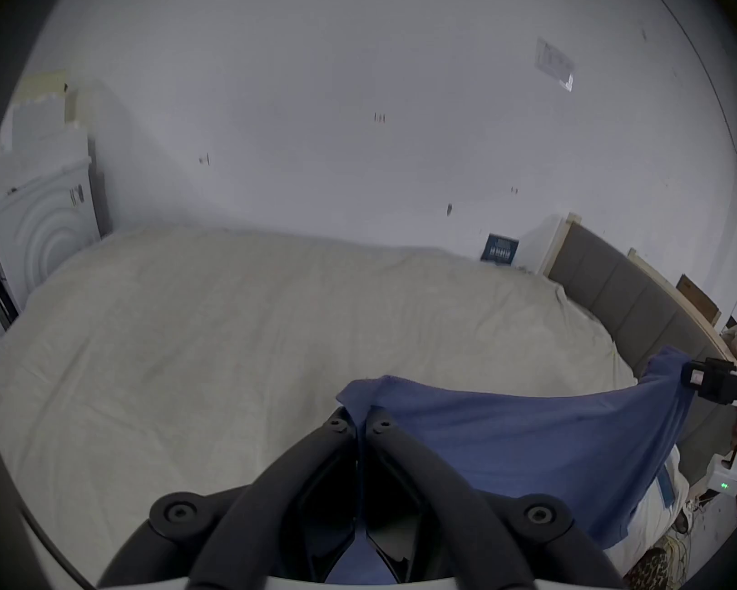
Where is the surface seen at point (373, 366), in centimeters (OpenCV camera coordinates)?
(1.0, 13.8, 48.3)

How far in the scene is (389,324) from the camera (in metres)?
0.591

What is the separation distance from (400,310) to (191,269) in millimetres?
595

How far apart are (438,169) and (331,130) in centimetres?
41.9

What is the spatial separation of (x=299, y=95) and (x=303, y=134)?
14.8 centimetres

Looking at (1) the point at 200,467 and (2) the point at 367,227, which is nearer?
(1) the point at 200,467

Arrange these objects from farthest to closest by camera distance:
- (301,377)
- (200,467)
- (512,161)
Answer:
(512,161)
(301,377)
(200,467)

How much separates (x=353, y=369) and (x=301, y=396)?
113 millimetres

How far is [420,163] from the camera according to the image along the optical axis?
867 millimetres

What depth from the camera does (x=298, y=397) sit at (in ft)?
1.292

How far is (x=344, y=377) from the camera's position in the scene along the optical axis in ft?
1.472

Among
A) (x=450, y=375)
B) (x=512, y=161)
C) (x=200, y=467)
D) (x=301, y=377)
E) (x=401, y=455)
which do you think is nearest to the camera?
(x=401, y=455)

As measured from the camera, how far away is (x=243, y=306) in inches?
21.35

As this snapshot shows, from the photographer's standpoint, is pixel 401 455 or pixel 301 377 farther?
pixel 301 377

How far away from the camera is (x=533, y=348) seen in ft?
1.974

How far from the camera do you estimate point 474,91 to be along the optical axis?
700 mm

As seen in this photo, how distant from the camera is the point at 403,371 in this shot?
0.484 meters

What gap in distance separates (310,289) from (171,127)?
89.7 cm

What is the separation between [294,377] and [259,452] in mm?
148

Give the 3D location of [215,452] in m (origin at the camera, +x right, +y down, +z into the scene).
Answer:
(-0.220, 0.228, 0.282)

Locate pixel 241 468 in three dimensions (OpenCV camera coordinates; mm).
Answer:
(-176, 242, 277)

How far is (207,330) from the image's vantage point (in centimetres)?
46.1

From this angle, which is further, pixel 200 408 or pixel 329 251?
pixel 329 251
